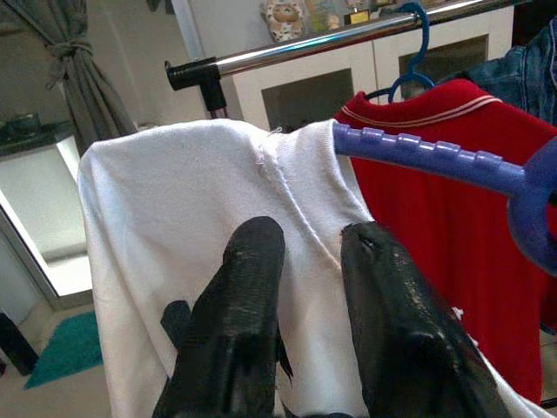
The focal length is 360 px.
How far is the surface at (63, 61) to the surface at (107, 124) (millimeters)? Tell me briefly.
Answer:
~210 millimetres
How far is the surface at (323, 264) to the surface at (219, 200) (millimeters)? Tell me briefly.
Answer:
~42 millimetres
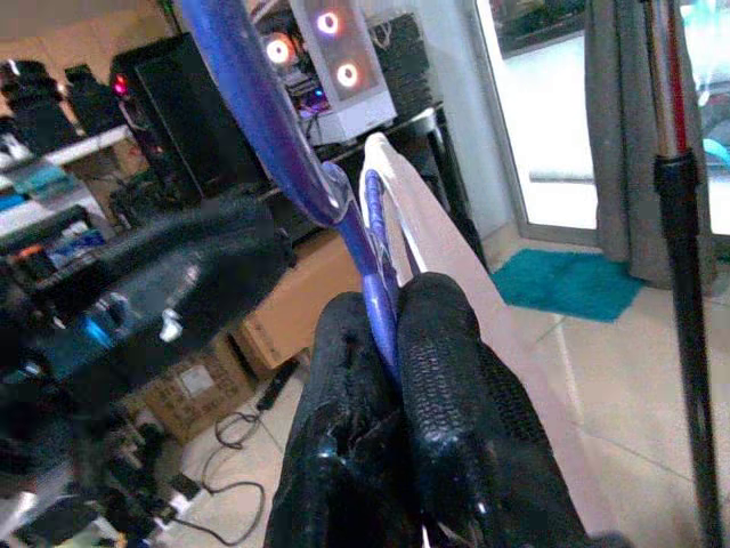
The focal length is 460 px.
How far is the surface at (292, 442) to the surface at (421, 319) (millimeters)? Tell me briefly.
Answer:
~26 millimetres
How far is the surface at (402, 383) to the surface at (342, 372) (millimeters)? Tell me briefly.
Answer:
~9 millimetres
